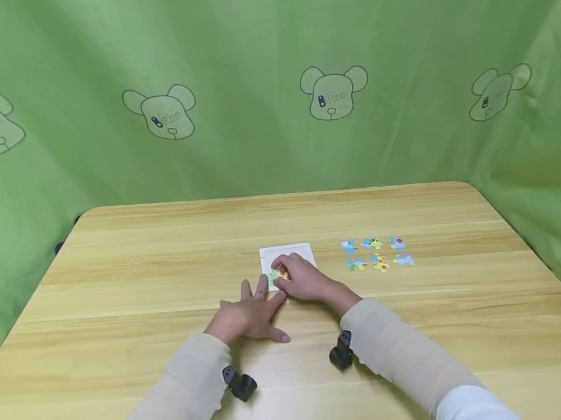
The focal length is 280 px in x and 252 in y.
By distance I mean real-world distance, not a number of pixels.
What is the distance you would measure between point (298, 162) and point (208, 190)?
0.24m

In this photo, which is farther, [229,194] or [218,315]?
[229,194]

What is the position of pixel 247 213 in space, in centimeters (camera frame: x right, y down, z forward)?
(-8.1, 0.9, 69.2)

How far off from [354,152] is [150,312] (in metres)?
0.56

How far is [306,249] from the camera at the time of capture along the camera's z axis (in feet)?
1.97

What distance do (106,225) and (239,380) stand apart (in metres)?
0.51

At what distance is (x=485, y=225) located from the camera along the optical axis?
0.65 meters

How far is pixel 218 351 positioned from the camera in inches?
14.04

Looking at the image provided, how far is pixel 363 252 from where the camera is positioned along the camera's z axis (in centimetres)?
59.4

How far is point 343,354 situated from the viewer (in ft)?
1.35

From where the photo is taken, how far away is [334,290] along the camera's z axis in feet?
1.45

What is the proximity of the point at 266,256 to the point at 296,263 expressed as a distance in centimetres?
10.7

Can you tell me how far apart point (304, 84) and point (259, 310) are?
0.44m

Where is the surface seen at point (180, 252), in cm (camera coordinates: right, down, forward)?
(-21.6, 10.3, 61.0)

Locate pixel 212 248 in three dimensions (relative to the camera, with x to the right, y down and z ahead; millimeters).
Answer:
(-149, 94, 618)

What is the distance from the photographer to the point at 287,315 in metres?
0.50

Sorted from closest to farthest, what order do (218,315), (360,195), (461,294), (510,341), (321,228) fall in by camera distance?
(218,315) → (510,341) → (461,294) → (321,228) → (360,195)

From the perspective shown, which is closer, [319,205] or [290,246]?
[290,246]

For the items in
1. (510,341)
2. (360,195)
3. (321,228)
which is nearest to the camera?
(510,341)

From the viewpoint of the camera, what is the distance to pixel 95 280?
1.828 feet

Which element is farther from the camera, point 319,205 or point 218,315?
point 319,205

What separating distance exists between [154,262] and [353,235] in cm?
43.2

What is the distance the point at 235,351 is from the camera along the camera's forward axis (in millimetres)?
460
